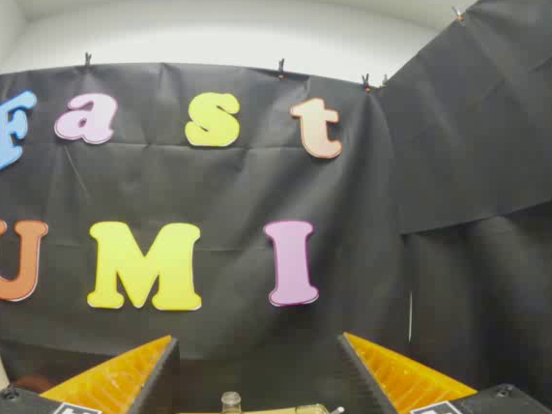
depth of the point at (354, 82) (inches): 49.5
the point at (73, 177) camera distance (inches): 33.5
the point at (96, 44) z-depth (inches): 51.0
depth reading for the point at (235, 184) (inches): 39.7
measured distance the point at (354, 82) to the point at (235, 184) (inches): 30.4
depth at the point at (54, 86) (inches): 34.6
